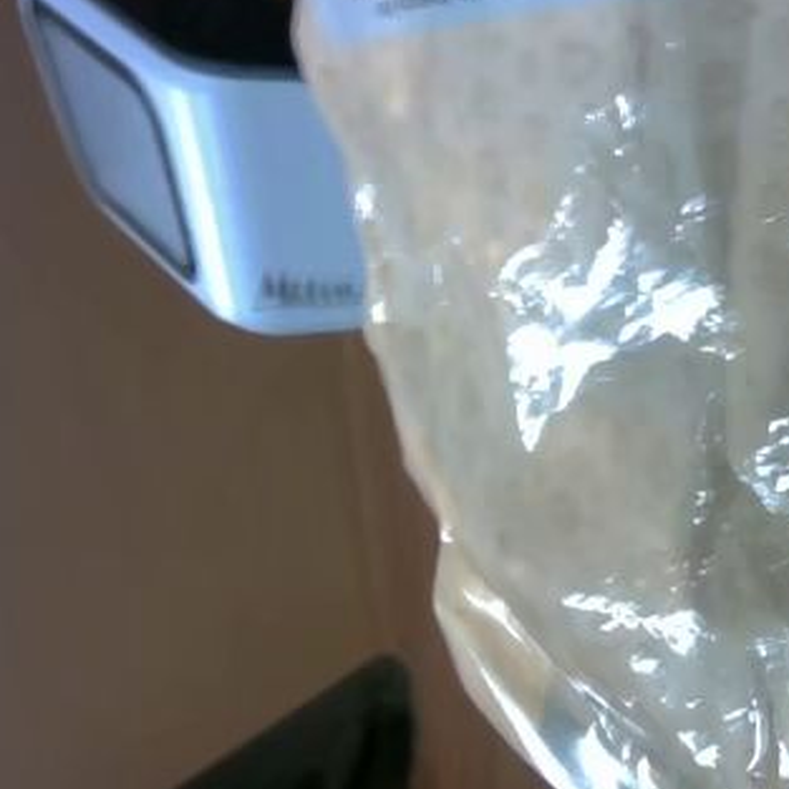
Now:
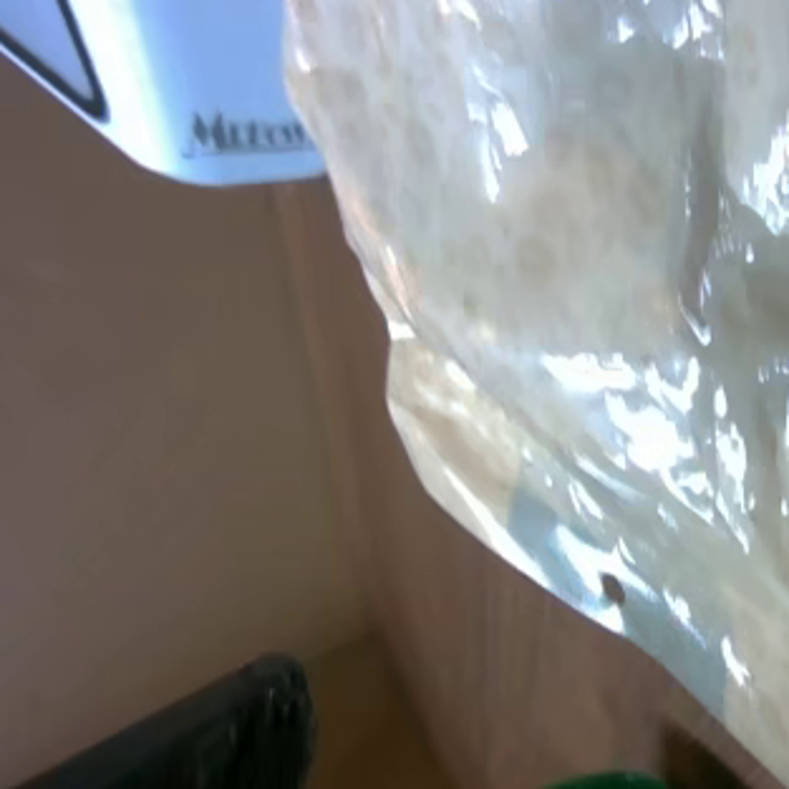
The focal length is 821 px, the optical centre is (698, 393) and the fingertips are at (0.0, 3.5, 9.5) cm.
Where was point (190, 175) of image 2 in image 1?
[255, 325]
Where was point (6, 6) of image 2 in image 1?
[133, 194]
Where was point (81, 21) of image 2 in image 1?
[185, 202]
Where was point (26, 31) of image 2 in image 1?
[145, 213]
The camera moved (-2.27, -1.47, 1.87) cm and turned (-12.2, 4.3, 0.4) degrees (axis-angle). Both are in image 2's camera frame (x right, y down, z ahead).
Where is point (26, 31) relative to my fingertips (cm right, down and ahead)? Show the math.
Match in image 1: (145, 213)
Lens distortion: small
Without the rotation = (145, 213) rotated by (12.2, -4.3, -0.4) degrees = (0, 5)
Shift in x = 0 - 26 = -26 px
Pixels from centre = 0 - 698 = -698 px
Depth = (focal length * move right - pixels from centre * move ahead) / shift = (821 * (-2.27) - (-698) * 1.87) / (-26) = (-1863.67 - (-1305.26)) / (-26) = -558.41 / (-26) = 21.5 cm
Right of the camera ~ -17.8 cm
Down from the camera ~ -9.6 cm
From the fingertips = (right, down, depth) - fingertips = (-17.8, -9.6, 21.5) - (0.0, 3.5, 9.5) = (-17.8, -13.1, 12.0) cm
Would the fingertips close on that exact spot? no
